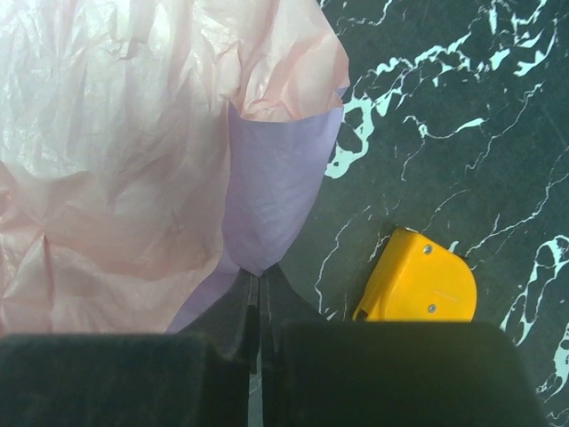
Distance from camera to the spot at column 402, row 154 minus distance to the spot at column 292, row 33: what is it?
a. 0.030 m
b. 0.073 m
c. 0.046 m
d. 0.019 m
c.
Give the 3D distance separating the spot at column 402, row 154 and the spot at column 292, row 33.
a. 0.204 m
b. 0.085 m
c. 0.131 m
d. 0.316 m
b.
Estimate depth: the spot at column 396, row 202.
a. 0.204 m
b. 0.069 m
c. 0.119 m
a.
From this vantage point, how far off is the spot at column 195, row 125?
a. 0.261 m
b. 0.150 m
b.
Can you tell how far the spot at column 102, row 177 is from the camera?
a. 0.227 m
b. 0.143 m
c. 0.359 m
b.
